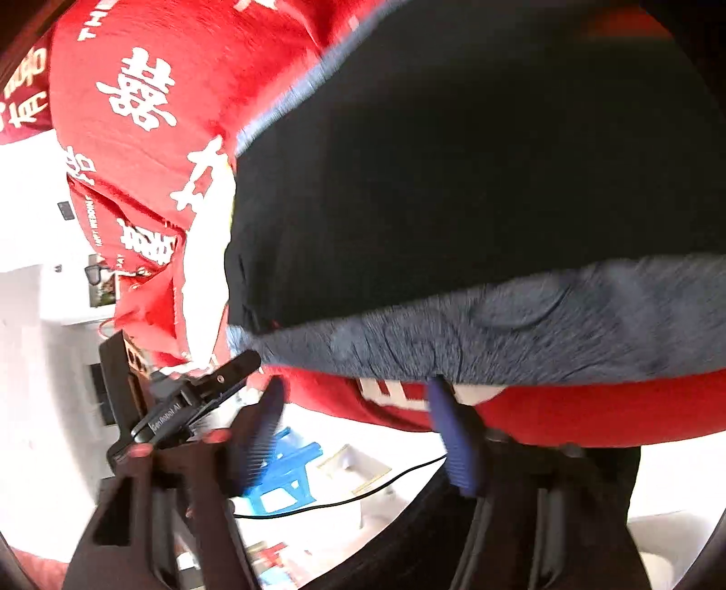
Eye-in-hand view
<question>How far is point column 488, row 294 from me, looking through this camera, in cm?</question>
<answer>12.6 cm.</answer>
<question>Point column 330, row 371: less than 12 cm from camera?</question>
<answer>No.</answer>
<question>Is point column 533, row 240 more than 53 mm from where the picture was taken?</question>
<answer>Yes.</answer>
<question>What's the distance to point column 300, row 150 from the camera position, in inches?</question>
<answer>9.1 in.</answer>
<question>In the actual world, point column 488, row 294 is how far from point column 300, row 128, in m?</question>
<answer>0.229 m.</answer>
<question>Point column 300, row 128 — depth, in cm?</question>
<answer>23.3 cm.</answer>
